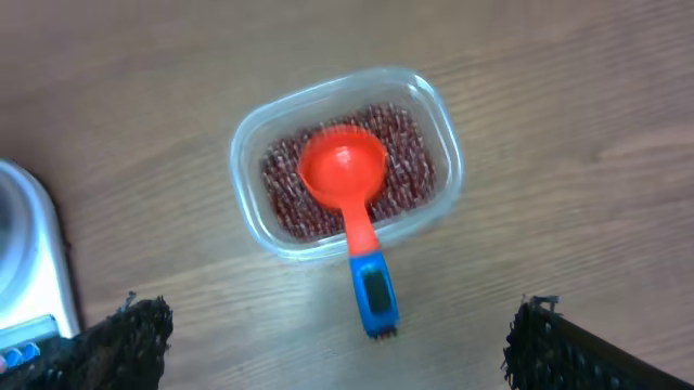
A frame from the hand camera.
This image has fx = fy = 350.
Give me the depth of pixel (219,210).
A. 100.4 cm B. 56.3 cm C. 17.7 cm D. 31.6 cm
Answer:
D
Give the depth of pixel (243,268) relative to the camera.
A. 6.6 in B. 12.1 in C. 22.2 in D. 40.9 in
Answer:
B
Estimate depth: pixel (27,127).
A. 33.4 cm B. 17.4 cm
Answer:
A
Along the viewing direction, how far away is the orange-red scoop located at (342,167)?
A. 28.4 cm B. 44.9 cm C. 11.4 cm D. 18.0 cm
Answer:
A
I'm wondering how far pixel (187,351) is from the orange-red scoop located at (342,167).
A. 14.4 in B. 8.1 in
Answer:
B
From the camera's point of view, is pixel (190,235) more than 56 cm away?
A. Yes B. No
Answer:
B
